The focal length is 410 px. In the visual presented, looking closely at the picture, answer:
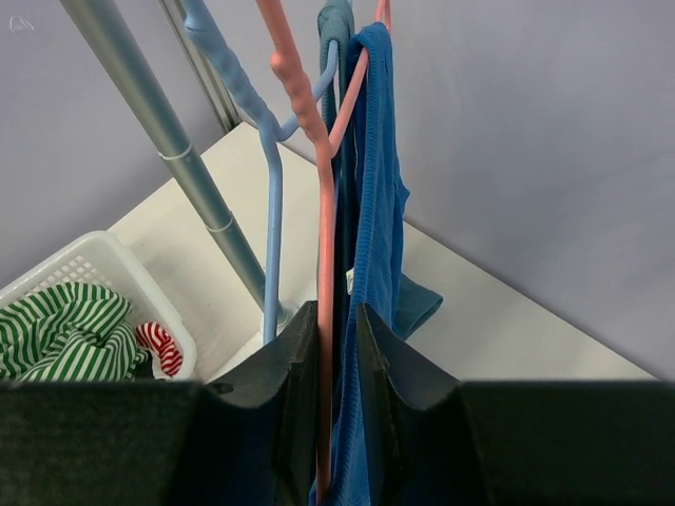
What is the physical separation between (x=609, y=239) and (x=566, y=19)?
0.20 meters

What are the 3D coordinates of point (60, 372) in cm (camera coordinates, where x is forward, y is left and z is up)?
(40.1, 27.6, -11.3)

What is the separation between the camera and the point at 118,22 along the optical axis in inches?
7.21

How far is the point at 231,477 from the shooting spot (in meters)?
0.04

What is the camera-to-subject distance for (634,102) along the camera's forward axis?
0.898 feet

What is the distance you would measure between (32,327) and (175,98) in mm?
425

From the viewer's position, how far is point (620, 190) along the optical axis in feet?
1.08

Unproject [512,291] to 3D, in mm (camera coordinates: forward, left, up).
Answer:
(537, -222, -44)

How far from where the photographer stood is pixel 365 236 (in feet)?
0.51

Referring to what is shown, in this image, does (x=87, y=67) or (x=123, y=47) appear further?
(x=87, y=67)

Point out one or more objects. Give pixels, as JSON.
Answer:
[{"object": "light blue hanger", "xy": [272, 211]}, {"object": "pink hanger", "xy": [325, 253]}]

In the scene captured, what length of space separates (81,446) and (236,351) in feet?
1.74

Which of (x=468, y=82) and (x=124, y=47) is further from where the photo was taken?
(x=468, y=82)

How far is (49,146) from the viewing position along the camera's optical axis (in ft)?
1.91

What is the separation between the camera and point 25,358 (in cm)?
44.2

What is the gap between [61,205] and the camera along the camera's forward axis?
0.64m

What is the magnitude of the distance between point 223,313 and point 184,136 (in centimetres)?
36.3

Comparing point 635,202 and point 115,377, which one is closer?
point 635,202
